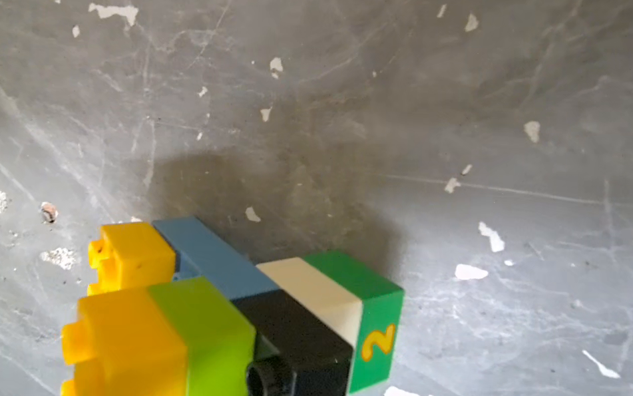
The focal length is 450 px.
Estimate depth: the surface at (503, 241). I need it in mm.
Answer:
About 169 mm
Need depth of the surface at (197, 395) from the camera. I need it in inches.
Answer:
About 4.3 in
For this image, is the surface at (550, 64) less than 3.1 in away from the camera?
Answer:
No
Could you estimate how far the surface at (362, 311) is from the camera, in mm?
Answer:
About 148 mm
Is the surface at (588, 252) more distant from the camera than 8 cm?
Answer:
Yes
